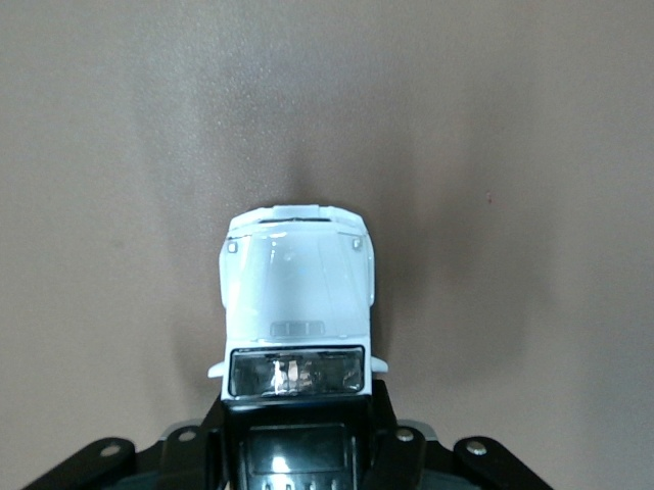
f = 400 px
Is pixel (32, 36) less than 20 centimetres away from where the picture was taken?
yes
